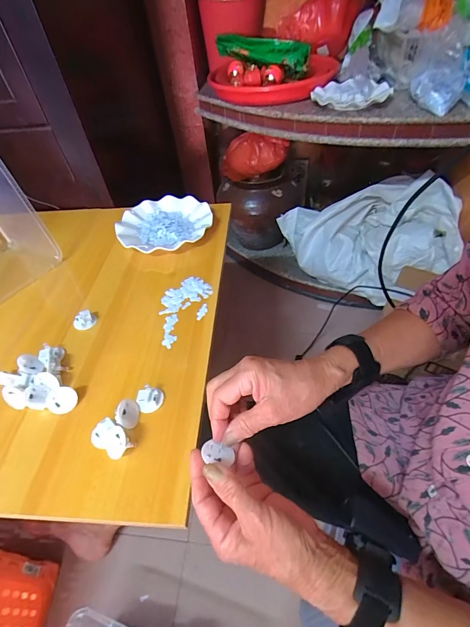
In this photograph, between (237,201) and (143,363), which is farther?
(237,201)

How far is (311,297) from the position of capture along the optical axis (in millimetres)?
1194

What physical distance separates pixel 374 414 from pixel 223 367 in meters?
0.56

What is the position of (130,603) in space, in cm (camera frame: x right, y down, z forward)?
(-20.9, 58.3, 67.1)

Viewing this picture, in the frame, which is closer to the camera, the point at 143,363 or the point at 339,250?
the point at 143,363

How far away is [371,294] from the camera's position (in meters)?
1.03

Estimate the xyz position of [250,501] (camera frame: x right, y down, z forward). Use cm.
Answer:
(1.3, 16.3, 29.0)

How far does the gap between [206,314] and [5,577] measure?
1.866 ft

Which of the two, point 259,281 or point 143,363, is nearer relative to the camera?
point 143,363

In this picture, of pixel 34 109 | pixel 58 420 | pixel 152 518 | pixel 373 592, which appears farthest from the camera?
pixel 34 109

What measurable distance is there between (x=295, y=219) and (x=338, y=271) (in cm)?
25.5

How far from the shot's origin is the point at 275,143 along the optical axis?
1.01 meters

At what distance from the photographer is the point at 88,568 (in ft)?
2.32

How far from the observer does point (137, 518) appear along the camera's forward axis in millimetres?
327

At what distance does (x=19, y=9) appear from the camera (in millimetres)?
531

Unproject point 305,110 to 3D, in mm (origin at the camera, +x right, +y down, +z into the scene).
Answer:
(173, -499, 822)

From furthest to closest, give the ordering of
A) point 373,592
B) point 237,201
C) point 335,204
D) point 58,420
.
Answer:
point 237,201 > point 335,204 > point 58,420 > point 373,592

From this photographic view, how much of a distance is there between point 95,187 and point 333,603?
0.78m

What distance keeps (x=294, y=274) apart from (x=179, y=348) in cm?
81.9

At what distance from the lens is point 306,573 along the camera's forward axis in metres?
0.27

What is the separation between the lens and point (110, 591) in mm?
686

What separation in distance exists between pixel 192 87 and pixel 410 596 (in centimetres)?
123.5

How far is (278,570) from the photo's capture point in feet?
0.88
